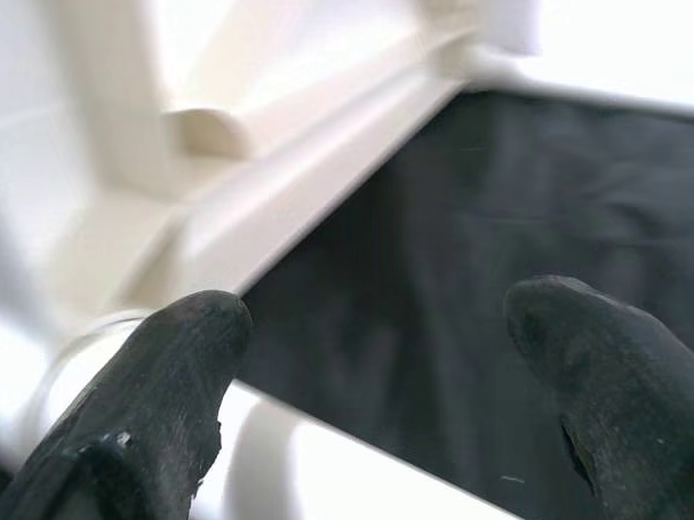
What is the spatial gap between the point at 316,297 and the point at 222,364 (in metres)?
0.142

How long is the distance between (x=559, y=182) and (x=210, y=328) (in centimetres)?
33.7

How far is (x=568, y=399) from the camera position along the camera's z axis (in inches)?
3.14

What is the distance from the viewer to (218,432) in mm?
84

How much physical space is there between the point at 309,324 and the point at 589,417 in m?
0.149

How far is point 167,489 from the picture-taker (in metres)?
0.064

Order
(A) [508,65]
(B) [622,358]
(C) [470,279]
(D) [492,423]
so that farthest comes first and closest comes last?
1. (A) [508,65]
2. (C) [470,279]
3. (D) [492,423]
4. (B) [622,358]

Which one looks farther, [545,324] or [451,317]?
[451,317]

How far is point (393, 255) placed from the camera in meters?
0.259

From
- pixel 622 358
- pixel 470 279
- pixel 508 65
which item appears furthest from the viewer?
pixel 508 65

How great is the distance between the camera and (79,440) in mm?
56

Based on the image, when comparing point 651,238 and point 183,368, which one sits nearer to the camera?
point 183,368

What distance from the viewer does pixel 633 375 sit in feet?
0.212

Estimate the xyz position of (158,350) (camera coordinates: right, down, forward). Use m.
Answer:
(-0.028, 0.013, 0.068)

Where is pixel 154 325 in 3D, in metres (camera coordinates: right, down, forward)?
(-0.031, 0.011, 0.075)

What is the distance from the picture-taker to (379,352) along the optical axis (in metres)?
0.201

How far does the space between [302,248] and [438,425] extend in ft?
0.398

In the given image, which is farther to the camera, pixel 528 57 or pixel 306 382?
pixel 528 57

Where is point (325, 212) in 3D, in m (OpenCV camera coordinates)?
(-0.014, -0.030, 0.283)

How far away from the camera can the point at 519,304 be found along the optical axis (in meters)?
0.097

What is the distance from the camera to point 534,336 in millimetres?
92

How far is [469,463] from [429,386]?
1.47 inches
